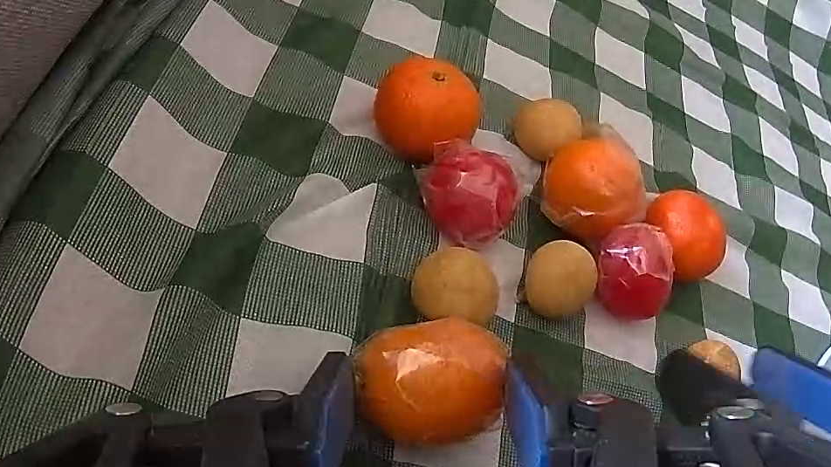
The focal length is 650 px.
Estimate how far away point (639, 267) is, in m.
0.219
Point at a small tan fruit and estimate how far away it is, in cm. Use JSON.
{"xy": [559, 282], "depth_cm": 21.1}
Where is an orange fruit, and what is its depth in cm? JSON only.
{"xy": [429, 100], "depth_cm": 21.8}
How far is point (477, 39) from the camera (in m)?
0.290
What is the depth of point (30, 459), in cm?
7.2
